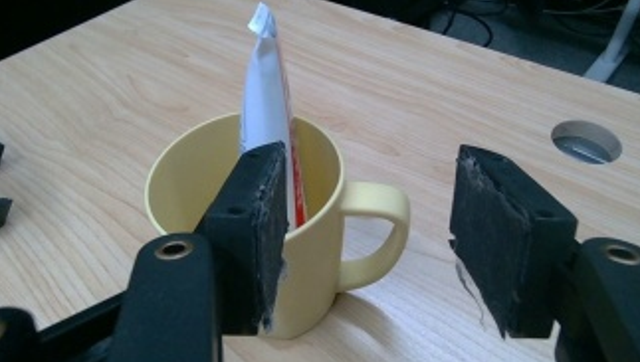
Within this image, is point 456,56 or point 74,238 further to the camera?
point 456,56

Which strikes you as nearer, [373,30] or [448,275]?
[448,275]

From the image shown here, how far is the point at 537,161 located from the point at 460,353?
0.161 meters

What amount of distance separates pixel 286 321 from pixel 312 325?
26 millimetres

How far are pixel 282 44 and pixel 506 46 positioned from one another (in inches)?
53.65

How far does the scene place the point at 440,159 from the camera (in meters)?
0.323

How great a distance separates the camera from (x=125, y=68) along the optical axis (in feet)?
1.467

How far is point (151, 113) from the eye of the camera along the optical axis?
0.392m

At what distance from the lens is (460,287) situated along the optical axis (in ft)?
0.827

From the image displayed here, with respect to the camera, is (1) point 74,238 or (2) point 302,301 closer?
(2) point 302,301

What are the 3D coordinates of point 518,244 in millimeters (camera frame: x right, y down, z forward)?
(34, 11, 74)

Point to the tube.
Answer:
(268, 139)

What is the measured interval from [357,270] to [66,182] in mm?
248

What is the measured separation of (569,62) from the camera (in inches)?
57.00

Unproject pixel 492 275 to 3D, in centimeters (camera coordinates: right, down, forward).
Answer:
(3.4, 1.9, 8.4)

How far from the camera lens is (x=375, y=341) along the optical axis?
0.236 m

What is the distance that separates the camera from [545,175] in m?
0.303

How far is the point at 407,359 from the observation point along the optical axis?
0.749 feet
